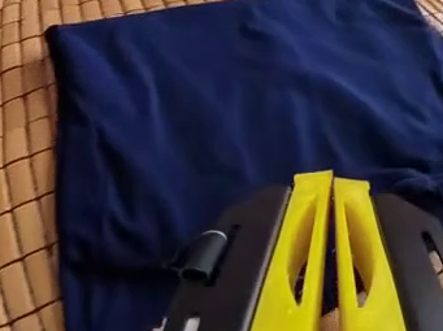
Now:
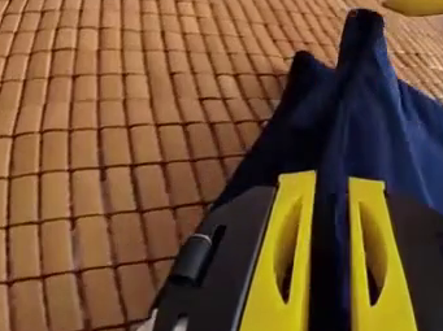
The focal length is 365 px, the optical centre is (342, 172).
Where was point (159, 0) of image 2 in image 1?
out of view
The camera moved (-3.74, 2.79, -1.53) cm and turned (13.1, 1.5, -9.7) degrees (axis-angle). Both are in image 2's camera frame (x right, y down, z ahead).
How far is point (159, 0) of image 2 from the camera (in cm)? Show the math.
Same point in image 1: out of view, so can't triangulate
Estimated depth ≈ 39.8 cm
